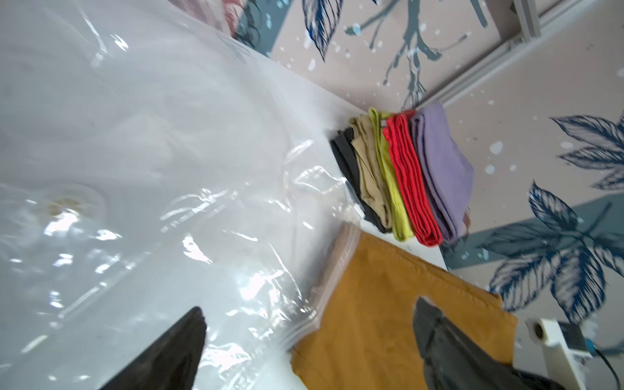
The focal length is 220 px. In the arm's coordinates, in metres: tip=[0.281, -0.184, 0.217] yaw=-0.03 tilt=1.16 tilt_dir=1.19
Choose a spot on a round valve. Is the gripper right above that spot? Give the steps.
Round valve: at (65, 205)
Where the gripper would land: (190, 328)
Error right in the image: about -0.136 m
Error up in the image: about 0.091 m
Image right, in the arm's axes = (cos(yaw), sin(yaw)) = (cos(-0.03), sin(-0.03)) = (1.000, -0.030)
Image up, in the arm's axes = (-sin(yaw), cos(yaw)) = (0.030, 1.000)
Move = error right * image right + error up * image up = -0.136 * (1.000, -0.030) + 0.091 * (0.030, 1.000) = (-0.133, 0.095) m
Goal = tip + move = (0.281, -0.184) + (-0.133, 0.095) = (0.148, -0.089) m
Distance to move = sqrt((-0.133)^2 + 0.095^2) = 0.163 m
Lined up (within 0.02 m)? 0.163 >= 0.02, so no
